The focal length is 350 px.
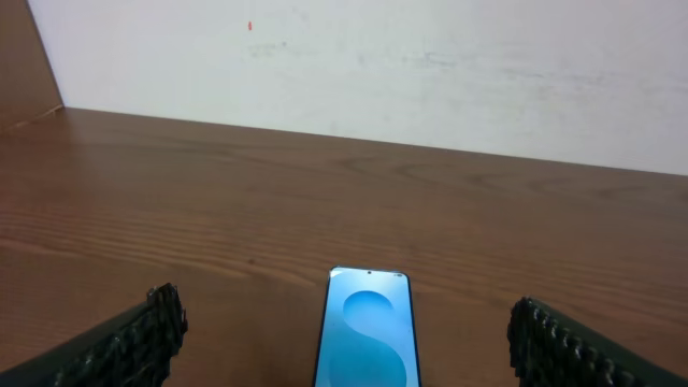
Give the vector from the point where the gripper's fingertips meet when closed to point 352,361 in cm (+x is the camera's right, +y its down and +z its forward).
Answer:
(0.4, 8.8, 15.7)

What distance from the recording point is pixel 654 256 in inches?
15.81

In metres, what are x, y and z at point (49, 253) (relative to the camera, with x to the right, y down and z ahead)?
(-0.280, 0.056, 0.325)

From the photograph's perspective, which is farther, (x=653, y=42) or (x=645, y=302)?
(x=653, y=42)

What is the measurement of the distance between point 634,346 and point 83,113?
82.4 cm

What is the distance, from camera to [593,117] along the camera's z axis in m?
0.569

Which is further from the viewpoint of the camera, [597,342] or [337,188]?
[337,188]

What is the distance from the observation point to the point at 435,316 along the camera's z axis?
0.303 meters

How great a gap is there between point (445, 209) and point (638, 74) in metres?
0.389

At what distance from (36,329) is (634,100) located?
0.792m

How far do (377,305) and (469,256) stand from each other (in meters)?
0.134

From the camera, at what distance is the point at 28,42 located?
55.0cm

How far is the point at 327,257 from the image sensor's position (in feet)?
1.164

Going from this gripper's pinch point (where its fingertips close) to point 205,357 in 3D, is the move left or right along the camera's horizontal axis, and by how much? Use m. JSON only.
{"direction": "left", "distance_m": 0.102}

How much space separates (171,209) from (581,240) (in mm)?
484

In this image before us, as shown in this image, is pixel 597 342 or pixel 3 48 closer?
pixel 597 342

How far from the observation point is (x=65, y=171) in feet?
1.464

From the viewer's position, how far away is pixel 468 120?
585 millimetres

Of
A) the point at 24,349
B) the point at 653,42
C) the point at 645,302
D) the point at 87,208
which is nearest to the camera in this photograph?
the point at 24,349

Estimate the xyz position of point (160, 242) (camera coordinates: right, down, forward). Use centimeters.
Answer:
(-18.9, 4.9, 35.2)

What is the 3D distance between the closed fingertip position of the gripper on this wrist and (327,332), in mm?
191

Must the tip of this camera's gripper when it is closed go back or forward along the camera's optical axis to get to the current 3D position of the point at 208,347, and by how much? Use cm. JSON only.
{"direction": "forward", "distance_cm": 16.4}

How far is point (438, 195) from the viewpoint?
1.568 feet

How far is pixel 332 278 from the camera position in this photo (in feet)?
1.050

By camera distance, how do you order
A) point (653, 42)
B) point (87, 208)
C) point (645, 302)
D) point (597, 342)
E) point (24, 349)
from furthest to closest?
point (653, 42) > point (87, 208) > point (645, 302) > point (24, 349) > point (597, 342)

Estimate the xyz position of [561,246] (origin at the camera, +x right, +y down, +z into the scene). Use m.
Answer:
(0.249, 0.061, 0.402)

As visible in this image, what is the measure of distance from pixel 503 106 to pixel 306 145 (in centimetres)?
32.8
